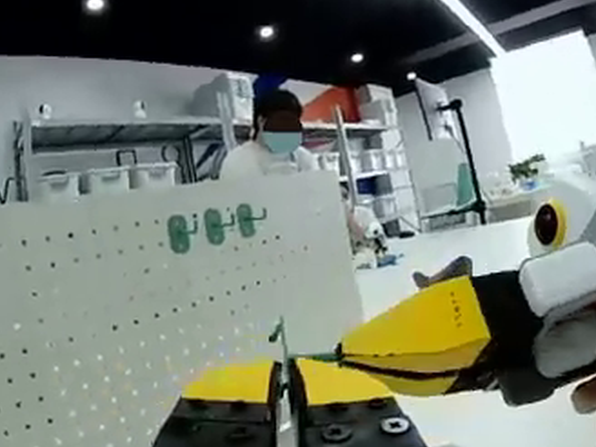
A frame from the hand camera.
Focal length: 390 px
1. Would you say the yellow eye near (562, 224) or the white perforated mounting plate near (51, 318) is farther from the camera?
the white perforated mounting plate
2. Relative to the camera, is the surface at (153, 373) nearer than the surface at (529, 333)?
no
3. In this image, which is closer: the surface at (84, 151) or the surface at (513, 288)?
the surface at (513, 288)
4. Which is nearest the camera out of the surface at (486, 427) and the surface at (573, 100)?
the surface at (486, 427)
